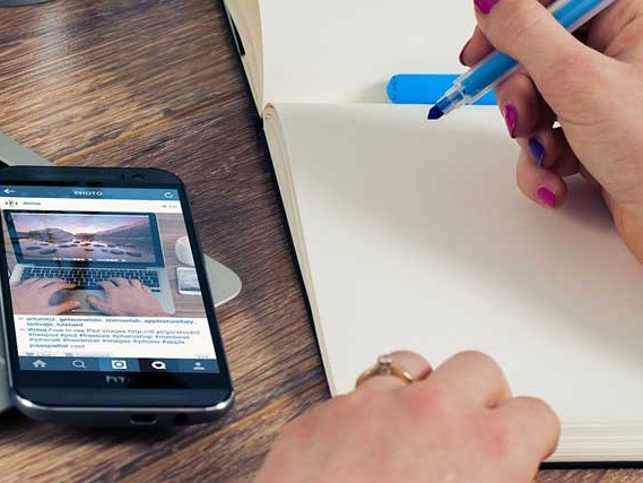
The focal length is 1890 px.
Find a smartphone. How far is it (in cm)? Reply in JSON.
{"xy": [105, 299], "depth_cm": 63.6}
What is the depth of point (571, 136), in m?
0.719
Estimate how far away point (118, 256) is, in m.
0.658
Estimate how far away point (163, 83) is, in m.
0.821
